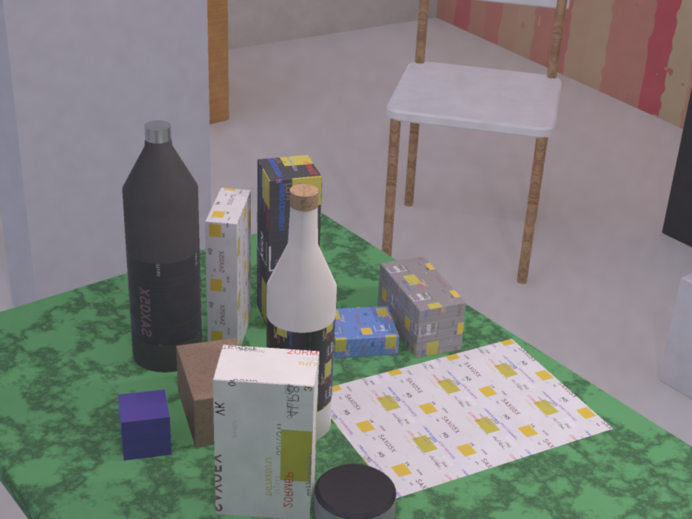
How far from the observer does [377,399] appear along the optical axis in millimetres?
1330

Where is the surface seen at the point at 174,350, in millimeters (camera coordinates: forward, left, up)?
(1348, 211, -112)

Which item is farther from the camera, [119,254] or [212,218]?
[119,254]

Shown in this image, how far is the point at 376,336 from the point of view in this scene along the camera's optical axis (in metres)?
1.398

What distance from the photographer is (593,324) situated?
9.310 feet

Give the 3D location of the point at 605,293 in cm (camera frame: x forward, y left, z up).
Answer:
(297.6, -70.3, -9.3)

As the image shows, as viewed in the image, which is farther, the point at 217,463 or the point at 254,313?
the point at 254,313

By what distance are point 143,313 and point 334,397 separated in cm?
25.3

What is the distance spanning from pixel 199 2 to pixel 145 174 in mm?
1437

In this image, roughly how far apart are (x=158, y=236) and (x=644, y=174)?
2.712 meters

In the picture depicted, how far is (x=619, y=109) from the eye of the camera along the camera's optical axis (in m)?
4.205

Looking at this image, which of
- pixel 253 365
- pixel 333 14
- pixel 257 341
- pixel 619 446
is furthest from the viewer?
pixel 333 14

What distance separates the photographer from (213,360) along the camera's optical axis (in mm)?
1272

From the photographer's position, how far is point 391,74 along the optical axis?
443.9 centimetres

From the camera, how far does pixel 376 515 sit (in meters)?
1.107

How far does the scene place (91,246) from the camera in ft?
8.803

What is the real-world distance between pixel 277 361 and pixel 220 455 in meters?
0.113
